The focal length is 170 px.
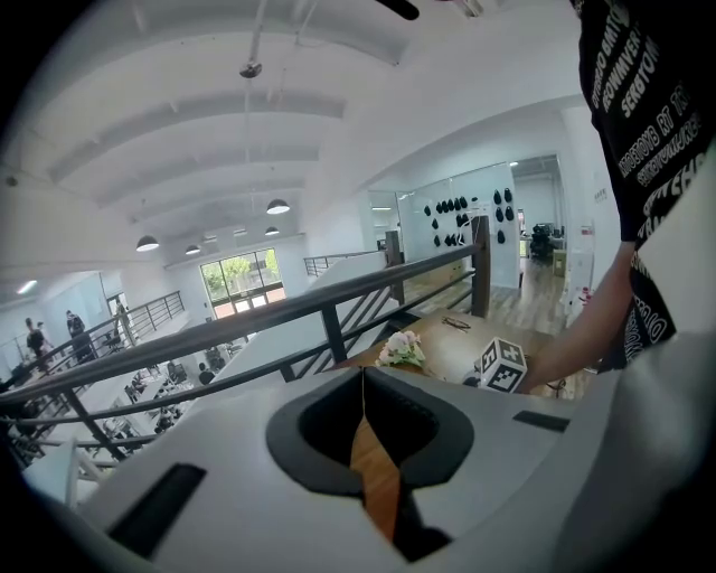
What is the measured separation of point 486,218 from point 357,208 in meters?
2.554

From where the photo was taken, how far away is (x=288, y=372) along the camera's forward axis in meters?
1.679

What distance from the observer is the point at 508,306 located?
6.869 ft

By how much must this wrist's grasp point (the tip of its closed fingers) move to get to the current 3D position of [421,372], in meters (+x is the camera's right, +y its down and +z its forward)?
(0.196, 0.235, 0.397)

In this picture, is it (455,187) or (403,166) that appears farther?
(455,187)

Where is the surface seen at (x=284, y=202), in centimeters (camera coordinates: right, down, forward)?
(-164.5, -183.6, 332.8)

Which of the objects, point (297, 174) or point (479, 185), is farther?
point (297, 174)

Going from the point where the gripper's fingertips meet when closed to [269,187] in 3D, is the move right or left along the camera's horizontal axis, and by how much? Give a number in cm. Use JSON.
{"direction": "left", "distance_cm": 264.7}

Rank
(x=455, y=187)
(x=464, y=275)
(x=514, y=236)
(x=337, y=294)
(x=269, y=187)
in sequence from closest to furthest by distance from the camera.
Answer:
1. (x=337, y=294)
2. (x=464, y=275)
3. (x=514, y=236)
4. (x=455, y=187)
5. (x=269, y=187)

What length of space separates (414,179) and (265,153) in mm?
3424

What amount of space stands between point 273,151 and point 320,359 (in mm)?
4415

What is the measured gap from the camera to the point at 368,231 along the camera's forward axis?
3565 millimetres

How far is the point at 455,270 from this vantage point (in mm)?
3313

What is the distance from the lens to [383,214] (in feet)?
13.455

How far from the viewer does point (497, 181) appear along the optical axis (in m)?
2.316

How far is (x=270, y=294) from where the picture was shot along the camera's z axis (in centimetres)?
619.3

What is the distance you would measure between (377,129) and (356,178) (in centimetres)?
93.7

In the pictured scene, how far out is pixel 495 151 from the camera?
5.871ft

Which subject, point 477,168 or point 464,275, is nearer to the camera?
point 464,275

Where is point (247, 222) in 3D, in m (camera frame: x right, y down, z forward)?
(-3.746, -2.122, 4.884)

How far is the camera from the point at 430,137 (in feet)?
4.864

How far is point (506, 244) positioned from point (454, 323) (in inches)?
122.56

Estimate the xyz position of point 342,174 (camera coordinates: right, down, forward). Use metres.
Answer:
(-0.335, -2.249, 3.046)

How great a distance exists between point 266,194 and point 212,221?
1943 millimetres

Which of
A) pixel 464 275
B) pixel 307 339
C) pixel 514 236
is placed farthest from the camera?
pixel 514 236

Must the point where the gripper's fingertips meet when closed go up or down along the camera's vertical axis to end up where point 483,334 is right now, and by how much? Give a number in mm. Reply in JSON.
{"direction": "down", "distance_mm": 153}

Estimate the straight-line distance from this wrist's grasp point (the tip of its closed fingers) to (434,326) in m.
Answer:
0.751
